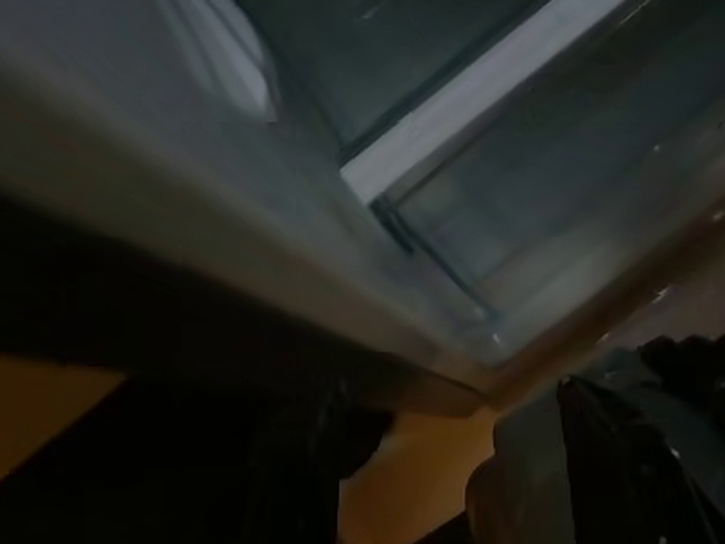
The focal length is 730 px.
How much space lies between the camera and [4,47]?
89mm

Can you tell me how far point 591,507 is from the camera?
0.300 ft

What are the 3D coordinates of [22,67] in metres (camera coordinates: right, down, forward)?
(-0.040, -0.024, 0.091)

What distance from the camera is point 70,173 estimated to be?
106mm

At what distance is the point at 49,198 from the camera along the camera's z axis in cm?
10.5

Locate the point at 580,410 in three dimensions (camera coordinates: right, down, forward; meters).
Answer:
(0.031, 0.020, 0.102)

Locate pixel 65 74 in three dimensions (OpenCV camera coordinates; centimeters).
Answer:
(-3.9, -2.6, 10.1)

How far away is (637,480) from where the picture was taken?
80mm

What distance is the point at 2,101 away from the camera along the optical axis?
0.090 metres

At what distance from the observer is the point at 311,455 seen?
8.9 cm

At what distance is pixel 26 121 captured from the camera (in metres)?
0.094

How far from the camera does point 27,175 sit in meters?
0.099
